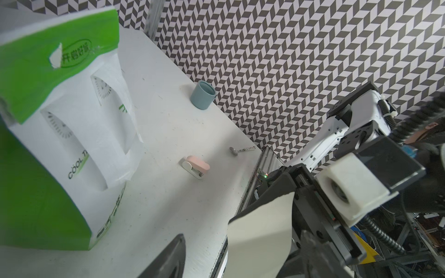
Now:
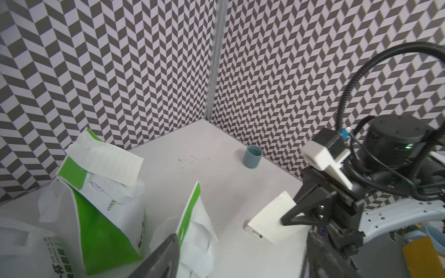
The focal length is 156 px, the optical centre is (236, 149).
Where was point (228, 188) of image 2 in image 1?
[168, 120]
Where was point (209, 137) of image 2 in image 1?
[149, 57]
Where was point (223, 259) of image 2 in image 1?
[148, 192]
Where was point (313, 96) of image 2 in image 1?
[280, 44]
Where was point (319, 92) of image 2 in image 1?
[287, 41]
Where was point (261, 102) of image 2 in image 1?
[224, 36]
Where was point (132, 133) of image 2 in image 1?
out of view
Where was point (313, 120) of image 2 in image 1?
[273, 73]
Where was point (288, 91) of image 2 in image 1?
[257, 30]
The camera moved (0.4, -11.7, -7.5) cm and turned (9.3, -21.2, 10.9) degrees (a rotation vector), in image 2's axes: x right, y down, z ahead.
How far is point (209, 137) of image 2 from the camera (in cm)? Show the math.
Same point in image 1: (149, 57)
Lens distortion: small, but non-square pixels can throw off triangulation
Depth ≈ 77.9 cm
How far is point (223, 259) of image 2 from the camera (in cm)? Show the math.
Same point in image 1: (148, 192)
Lens distortion: small, but non-square pixels can throw off triangulation
Depth ≈ 41.4 cm
